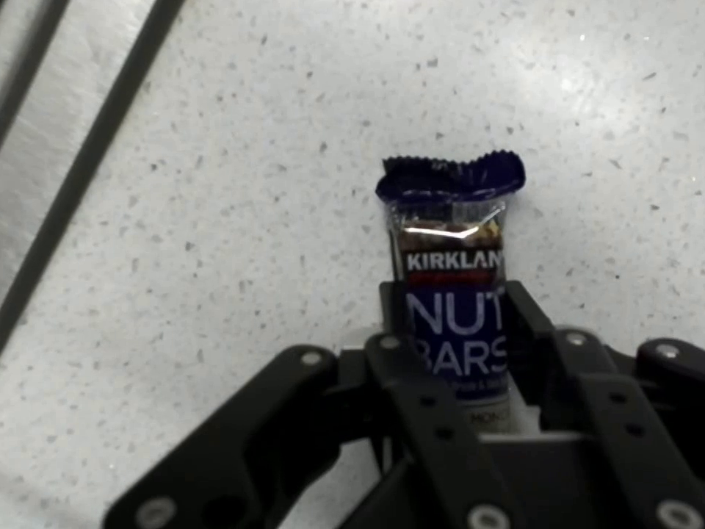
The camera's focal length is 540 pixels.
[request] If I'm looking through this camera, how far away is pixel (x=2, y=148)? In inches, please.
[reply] 6.6 in from the camera.
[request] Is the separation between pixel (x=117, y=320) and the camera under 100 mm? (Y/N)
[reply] N
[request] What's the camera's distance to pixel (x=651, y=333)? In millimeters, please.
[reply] I'd say 173 mm.
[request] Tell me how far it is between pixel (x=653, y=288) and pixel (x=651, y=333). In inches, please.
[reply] roughly 0.6 in
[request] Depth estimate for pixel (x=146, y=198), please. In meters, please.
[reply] Around 0.173 m.
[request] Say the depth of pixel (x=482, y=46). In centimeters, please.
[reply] I'd estimate 16.0 cm.
